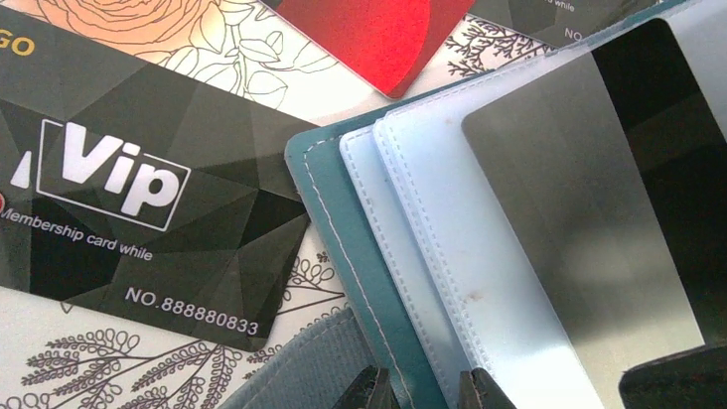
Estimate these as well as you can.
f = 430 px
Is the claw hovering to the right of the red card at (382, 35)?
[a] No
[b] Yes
[b]
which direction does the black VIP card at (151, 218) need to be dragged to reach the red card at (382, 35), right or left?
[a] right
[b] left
[a]
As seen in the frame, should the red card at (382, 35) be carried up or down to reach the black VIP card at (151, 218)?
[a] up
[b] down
[b]
